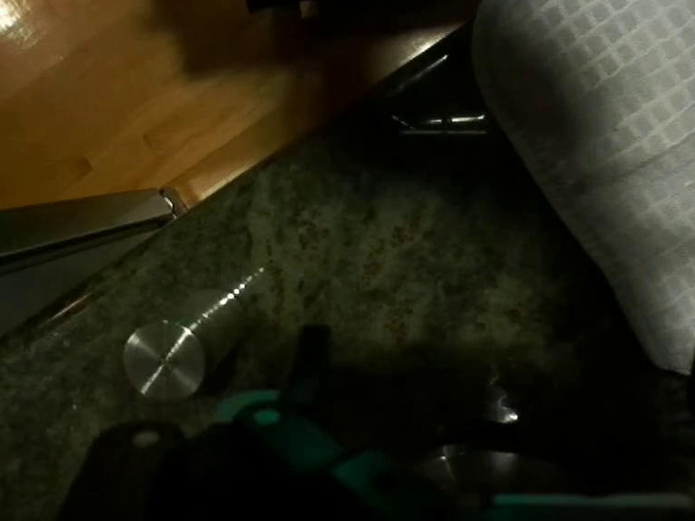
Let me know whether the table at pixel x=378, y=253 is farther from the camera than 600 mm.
No.
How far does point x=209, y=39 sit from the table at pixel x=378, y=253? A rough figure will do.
approx 1031 mm
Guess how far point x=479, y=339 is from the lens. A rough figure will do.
Looks like 425 mm.
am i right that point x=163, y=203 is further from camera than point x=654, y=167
Yes.
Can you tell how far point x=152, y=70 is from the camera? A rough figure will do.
Estimated at 1337 mm.
